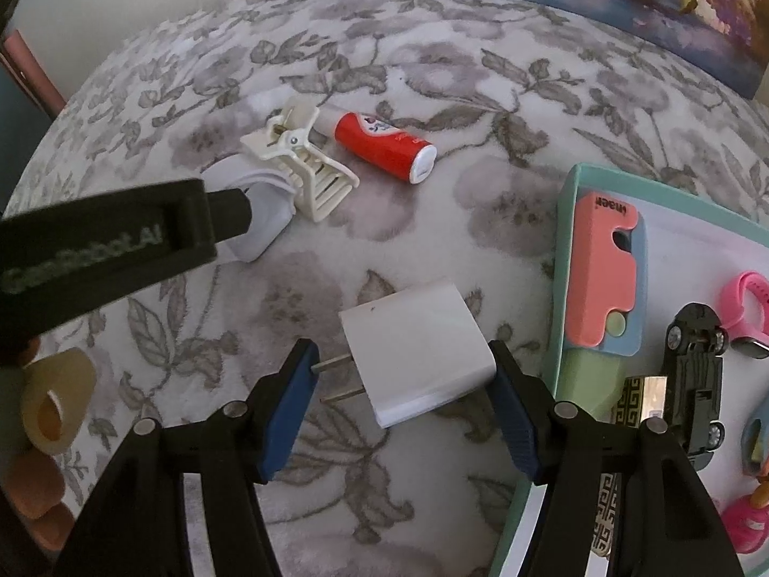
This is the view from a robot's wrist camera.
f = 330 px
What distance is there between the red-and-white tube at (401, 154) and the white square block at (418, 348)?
about 9.1 centimetres
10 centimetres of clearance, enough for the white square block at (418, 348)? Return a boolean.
true
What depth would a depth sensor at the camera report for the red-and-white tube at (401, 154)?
about 15.0 centimetres
